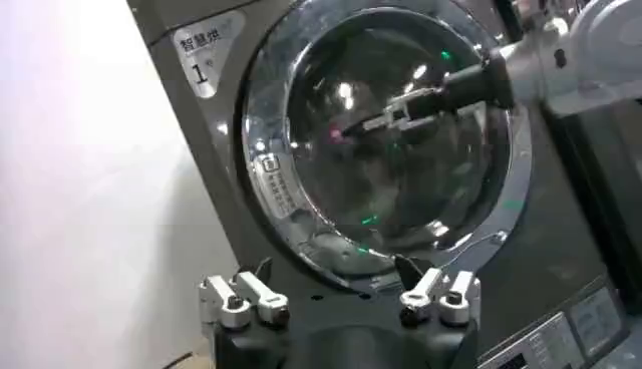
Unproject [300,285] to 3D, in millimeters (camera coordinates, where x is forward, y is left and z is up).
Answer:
(546, 30, -166)

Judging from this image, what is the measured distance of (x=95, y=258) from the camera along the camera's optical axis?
1220mm

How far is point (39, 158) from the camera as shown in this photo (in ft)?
3.965

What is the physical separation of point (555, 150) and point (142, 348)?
144.2 cm

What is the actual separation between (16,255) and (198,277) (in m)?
0.627

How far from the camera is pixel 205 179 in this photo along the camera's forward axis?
0.559 metres

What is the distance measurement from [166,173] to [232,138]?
870 mm

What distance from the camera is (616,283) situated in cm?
62.2

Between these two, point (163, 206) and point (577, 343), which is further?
point (163, 206)

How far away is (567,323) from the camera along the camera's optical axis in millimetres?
581

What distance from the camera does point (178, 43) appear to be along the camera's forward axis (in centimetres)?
54.1

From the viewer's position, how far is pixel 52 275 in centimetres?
119.1

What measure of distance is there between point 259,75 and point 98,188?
3.380ft

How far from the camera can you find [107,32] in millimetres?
1290

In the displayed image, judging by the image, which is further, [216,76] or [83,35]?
[83,35]

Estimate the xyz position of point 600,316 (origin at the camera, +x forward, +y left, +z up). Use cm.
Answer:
(59.6, -51.0, -23.8)

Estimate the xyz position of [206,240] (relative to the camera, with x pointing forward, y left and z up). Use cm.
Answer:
(130.0, 44.3, -21.8)

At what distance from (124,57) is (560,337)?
5.202ft

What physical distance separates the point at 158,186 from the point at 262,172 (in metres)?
0.921

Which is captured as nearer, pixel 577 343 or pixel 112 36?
pixel 577 343

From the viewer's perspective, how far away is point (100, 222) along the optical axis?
4.042 ft
